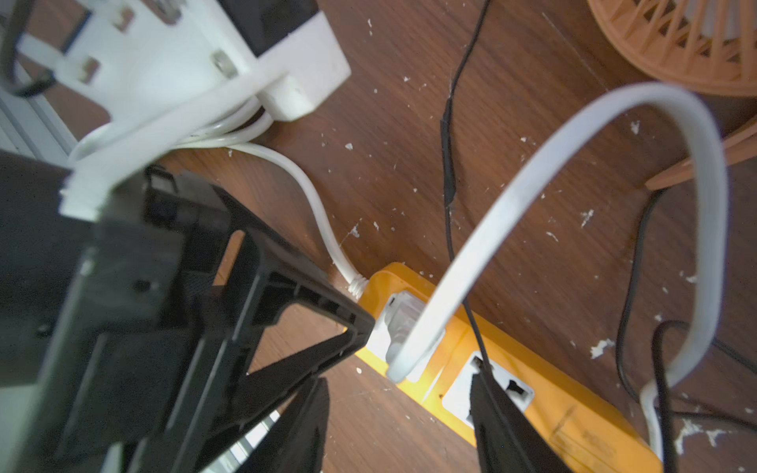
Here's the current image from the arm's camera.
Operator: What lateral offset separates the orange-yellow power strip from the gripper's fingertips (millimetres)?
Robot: Right by 91 millimeters.
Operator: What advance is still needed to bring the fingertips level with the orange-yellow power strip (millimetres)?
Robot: 10 millimeters.
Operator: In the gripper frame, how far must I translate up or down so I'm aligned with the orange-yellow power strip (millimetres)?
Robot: Down by 40 millimeters.
